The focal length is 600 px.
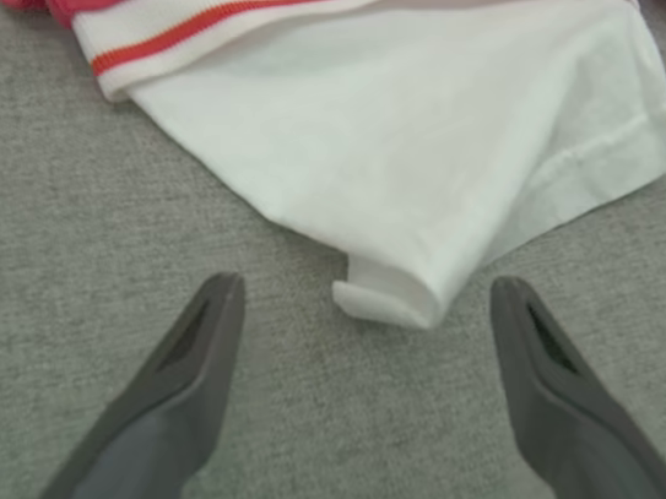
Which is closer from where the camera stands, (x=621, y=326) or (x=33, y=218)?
(x=33, y=218)

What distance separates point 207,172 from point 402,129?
45 mm

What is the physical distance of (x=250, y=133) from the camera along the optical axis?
13.5cm

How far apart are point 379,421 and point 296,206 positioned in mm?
47

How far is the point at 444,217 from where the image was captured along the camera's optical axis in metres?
0.108

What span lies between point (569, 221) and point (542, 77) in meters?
0.039

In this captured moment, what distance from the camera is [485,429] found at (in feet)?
0.400

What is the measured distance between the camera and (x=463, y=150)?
0.399 ft

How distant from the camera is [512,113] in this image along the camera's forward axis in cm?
12.5

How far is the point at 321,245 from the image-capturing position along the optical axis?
0.429 feet

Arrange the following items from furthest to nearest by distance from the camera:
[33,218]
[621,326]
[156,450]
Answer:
[621,326], [33,218], [156,450]

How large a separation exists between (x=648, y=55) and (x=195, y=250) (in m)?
0.125

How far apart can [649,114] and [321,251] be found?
0.095 m

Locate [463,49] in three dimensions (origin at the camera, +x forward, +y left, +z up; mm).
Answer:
(150, -33, 50)

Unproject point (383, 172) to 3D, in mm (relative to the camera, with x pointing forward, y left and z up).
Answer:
(127, -11, 16)

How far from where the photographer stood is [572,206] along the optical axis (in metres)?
0.149

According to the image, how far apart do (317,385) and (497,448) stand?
40 millimetres

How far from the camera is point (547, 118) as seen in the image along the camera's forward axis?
12.6 cm

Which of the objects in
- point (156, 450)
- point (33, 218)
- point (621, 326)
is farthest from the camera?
point (621, 326)

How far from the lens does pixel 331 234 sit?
0.384ft

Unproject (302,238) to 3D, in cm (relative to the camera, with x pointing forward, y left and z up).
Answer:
(13.0, 0.7, 0.2)

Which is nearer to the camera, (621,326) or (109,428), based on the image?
(109,428)
